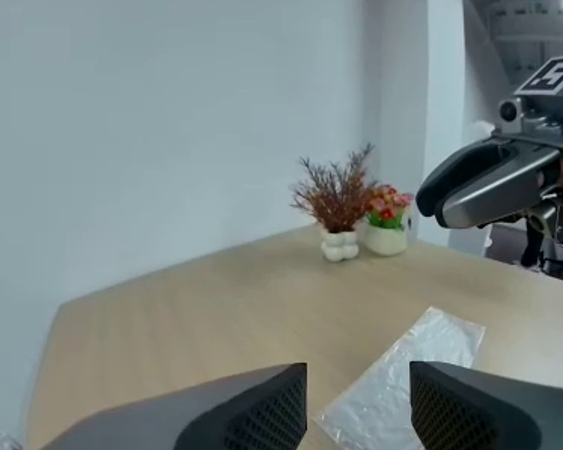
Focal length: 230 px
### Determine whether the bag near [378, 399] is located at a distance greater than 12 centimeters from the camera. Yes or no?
yes

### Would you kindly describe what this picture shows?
A clear plastic bag or sheet lies on a light wooden table between the gripper's dark fingers, with two white pots of plants near a pale wall and another robot gripper at the right.

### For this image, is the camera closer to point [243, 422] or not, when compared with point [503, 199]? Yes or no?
yes

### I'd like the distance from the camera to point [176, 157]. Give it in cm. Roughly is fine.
approximately 64 centimeters

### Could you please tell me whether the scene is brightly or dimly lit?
The scene is brightly and fairly evenly lit.

